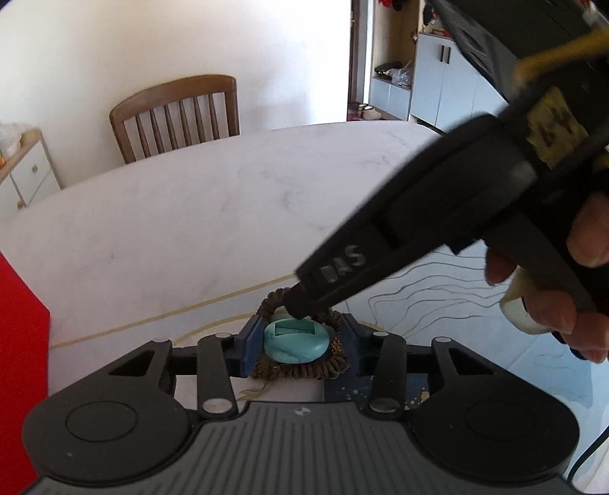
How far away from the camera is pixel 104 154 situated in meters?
0.852

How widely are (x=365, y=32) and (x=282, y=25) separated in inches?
78.64

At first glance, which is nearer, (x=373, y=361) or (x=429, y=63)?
(x=373, y=361)

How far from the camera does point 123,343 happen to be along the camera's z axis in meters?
0.175

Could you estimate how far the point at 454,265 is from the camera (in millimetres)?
226

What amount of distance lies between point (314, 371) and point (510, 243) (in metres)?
0.129

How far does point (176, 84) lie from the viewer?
2.514 ft

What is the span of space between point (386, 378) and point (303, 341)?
0.076 metres

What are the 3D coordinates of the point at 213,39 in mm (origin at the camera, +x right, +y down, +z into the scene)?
(-314, -761, 766)

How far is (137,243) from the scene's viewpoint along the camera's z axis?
9.88 inches

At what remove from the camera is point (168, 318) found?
7.59 inches

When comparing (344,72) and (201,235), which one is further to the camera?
(344,72)

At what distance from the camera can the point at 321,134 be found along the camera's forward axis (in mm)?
415

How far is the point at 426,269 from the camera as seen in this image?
224mm

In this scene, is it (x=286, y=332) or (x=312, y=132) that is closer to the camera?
(x=286, y=332)

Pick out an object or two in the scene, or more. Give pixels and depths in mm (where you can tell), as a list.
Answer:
- brown hair tie (301,371)
- teal clip (296,342): 144 mm

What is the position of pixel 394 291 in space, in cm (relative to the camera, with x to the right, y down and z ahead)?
(7.0, 2.9, 20.9)

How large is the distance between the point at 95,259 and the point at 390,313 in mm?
279
